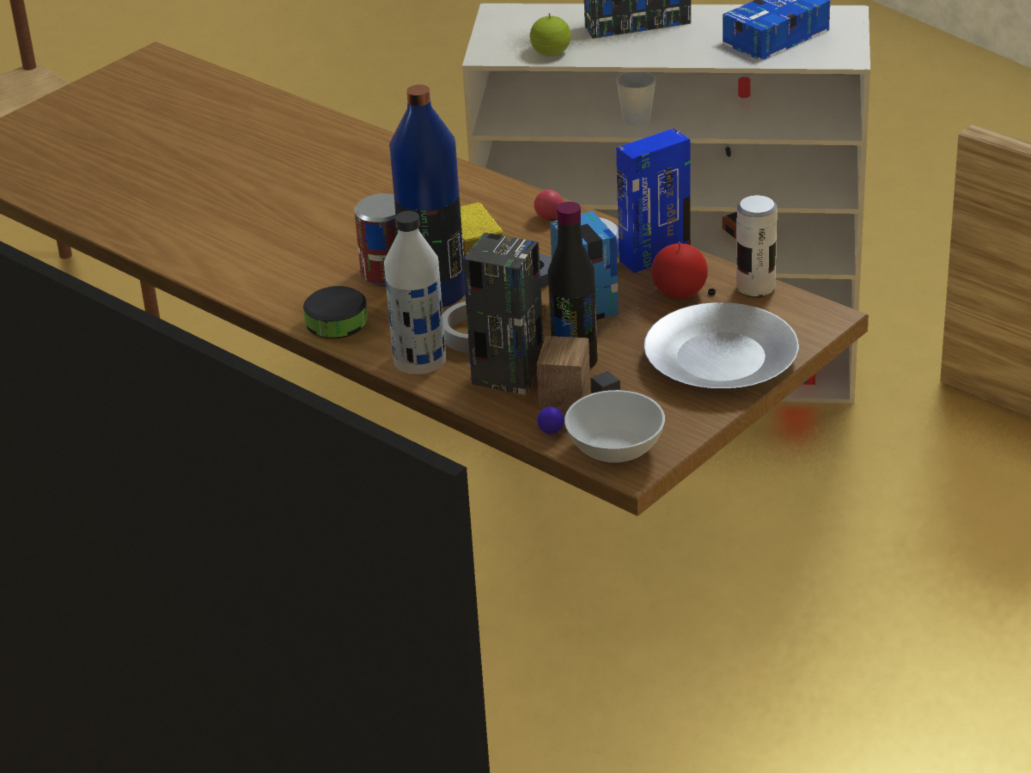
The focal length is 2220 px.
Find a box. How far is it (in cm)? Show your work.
Location: (503, 312)
Edges: (500, 235), (507, 391)
Apparent size = √((507 - 500)² + (391 - 235)²) = 156 px
Physical size ≈ 20.5 cm
Distance from the camera = focal length × physical size / apparent size = 2220 × 20.5 / 156 = 291.7 cm
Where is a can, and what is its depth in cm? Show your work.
Location: (335, 312)
Edges: (304, 312), (367, 312)
Apparent size = 367 - 304 = 63 px
Physical size ≈ 8.4 cm
Distance from the camera = focal length × physical size / apparent size = 2220 × 8.4 / 63 = 296.0 cm
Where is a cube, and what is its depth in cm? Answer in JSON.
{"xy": [604, 382], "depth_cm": 282.4}
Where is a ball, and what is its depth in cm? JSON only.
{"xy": [550, 420], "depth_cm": 276.3}
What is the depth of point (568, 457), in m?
2.744
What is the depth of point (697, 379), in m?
2.855
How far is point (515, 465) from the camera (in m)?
4.184
